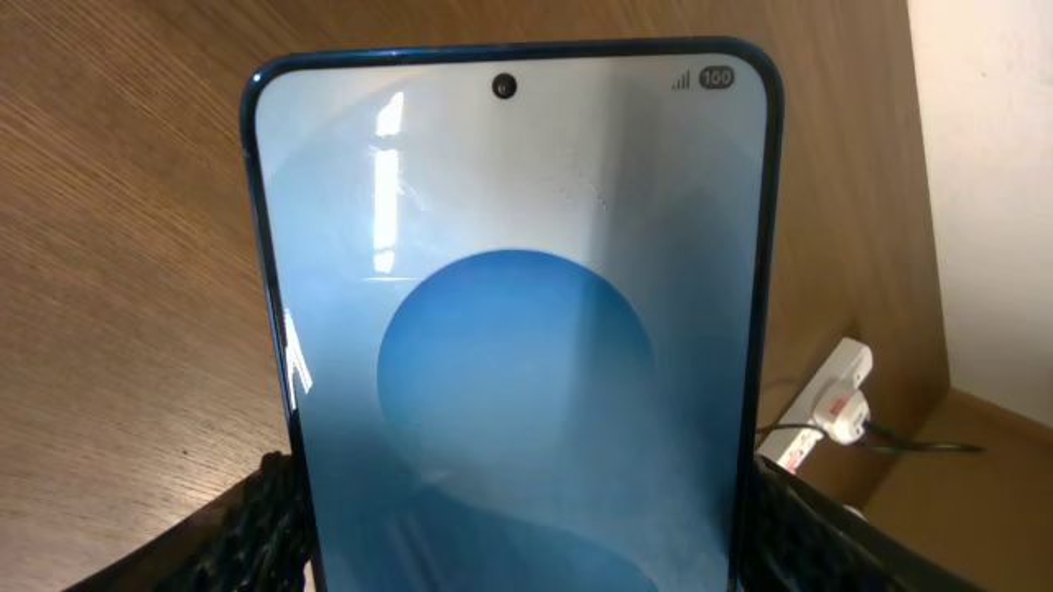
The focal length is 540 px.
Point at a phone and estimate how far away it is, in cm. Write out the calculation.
Location: (514, 191)
Edges: (270, 315), (764, 315)
Apparent span = 764 - 270 = 494 px
Actual span: about 7.6 cm
Distance = focal length * actual span / apparent span = 540 * 7.6 / 494 = 8.3 cm
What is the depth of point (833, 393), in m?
0.558
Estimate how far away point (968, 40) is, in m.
0.431
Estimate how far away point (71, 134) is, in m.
0.195
